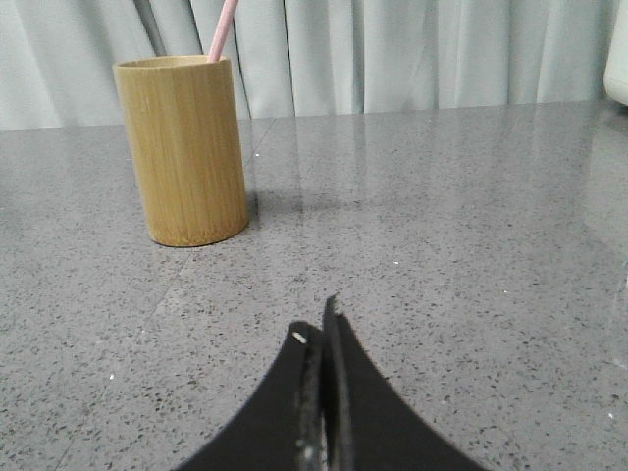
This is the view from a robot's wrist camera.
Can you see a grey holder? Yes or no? No
Locate the holder with one point. (184, 150)
